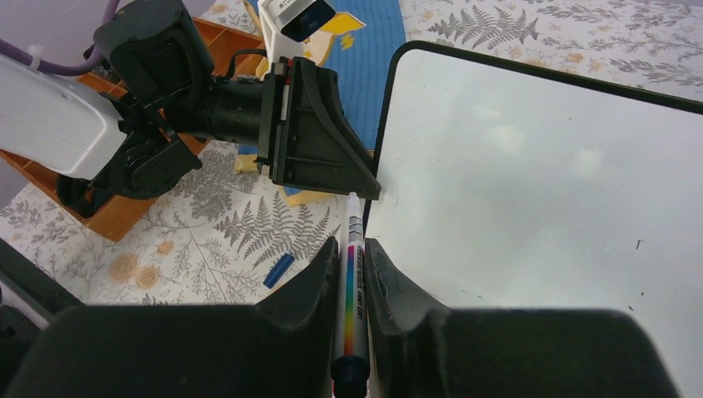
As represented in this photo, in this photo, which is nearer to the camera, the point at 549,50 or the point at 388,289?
the point at 388,289

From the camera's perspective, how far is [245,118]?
291 mm

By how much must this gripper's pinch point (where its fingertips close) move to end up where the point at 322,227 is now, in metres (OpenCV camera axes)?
(-0.037, 0.010, 0.261)

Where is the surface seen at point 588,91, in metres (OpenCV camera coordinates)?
(0.134, -0.064, 0.204)

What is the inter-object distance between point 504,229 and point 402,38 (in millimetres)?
376

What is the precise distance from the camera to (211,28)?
568mm

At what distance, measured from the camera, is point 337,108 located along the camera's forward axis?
12.48 inches

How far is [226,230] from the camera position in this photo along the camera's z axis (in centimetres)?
43.1

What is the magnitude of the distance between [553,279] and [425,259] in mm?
99

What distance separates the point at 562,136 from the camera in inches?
8.65

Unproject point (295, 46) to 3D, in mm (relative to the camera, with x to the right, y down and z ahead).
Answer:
(-49, -128, 292)

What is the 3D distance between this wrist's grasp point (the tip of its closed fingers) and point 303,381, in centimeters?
9.3

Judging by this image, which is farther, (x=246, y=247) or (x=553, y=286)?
(x=246, y=247)

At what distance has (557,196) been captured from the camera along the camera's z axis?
0.769 ft

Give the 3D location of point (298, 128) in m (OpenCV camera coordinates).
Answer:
(-0.045, -0.059, 0.283)

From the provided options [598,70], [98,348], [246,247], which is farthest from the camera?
[598,70]

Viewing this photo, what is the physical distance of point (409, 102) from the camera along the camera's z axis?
266 millimetres

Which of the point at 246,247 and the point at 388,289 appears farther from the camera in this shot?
the point at 246,247

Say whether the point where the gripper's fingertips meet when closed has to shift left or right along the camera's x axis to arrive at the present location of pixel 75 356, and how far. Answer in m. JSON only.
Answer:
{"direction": "left", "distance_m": 0.024}

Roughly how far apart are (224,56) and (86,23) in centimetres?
22.1

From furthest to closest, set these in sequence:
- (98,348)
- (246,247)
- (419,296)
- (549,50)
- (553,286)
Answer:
(549,50)
(246,247)
(553,286)
(419,296)
(98,348)

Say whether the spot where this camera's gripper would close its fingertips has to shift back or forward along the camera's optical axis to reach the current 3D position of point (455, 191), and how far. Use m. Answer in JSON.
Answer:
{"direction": "forward", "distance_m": 0.125}

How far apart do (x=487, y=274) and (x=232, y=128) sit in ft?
0.788

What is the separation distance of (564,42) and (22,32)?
0.756 meters

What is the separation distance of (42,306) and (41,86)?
1.109 feet

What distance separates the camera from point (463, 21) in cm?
54.0

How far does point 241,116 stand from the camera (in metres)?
0.291
